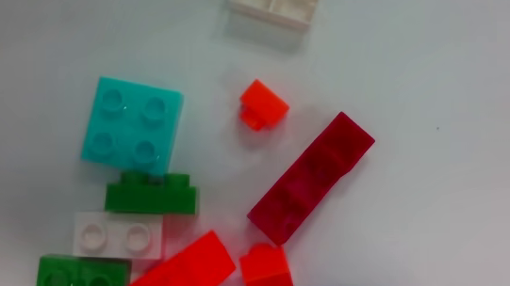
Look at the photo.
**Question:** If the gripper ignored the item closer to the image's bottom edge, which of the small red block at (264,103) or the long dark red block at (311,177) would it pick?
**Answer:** the small red block

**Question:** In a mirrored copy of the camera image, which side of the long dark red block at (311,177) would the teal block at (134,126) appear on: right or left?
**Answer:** right

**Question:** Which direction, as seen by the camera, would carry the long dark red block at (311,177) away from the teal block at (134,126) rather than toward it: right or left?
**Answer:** right

